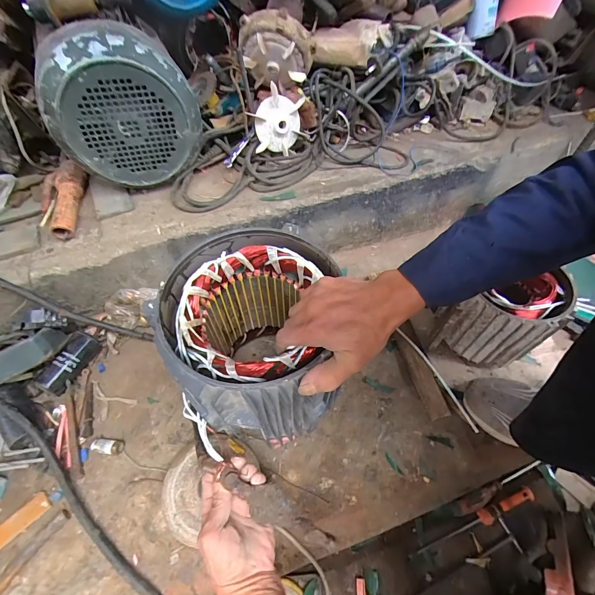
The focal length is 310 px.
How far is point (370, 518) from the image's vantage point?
1.587 ft

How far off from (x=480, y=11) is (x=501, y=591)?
1.131 meters

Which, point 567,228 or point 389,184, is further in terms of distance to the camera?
point 389,184

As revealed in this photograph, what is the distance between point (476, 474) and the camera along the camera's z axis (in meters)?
0.517

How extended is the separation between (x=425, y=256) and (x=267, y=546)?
0.375 m

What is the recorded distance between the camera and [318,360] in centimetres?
32.3

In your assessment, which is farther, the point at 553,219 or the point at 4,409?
the point at 4,409

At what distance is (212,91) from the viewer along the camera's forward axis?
711mm

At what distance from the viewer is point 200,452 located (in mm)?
406

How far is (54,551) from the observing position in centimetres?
44.3

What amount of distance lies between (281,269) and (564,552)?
68.8 centimetres

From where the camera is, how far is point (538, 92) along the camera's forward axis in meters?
0.781

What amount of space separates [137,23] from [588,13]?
99.1 centimetres

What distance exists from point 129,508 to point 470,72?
108.2 cm

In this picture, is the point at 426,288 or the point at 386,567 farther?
the point at 386,567

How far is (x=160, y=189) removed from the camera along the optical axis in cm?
65.9

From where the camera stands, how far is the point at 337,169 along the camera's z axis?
68.6 cm

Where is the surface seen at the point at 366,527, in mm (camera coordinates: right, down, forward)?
(105, 352, 481)

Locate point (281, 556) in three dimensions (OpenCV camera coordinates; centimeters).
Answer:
(-2.4, 39.4, 47.7)

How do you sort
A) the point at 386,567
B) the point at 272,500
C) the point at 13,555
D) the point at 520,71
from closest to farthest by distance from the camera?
the point at 272,500 < the point at 13,555 < the point at 386,567 < the point at 520,71

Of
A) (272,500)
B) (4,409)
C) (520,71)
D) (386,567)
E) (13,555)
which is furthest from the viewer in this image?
(520,71)

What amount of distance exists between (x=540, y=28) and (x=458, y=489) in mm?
1043

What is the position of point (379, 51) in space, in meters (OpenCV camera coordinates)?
(0.163, -0.487, 0.622)
